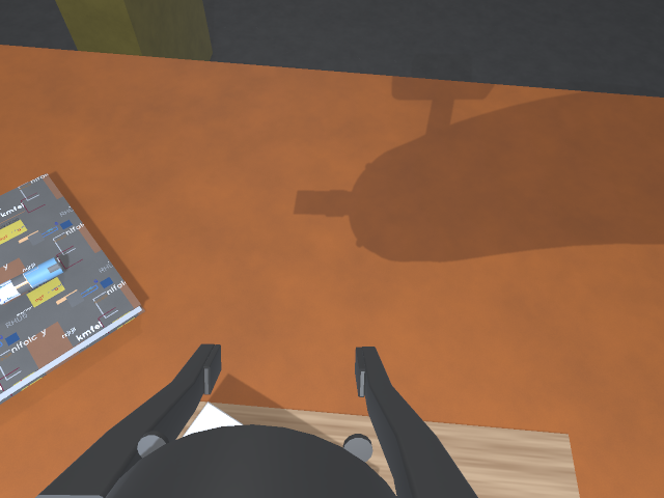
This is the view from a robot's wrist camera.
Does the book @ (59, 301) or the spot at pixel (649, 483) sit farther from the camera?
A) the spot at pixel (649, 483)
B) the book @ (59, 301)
B
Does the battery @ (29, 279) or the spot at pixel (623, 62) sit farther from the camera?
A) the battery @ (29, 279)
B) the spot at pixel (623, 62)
B
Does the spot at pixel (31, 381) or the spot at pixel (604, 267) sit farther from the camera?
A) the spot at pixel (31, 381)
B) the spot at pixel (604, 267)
B
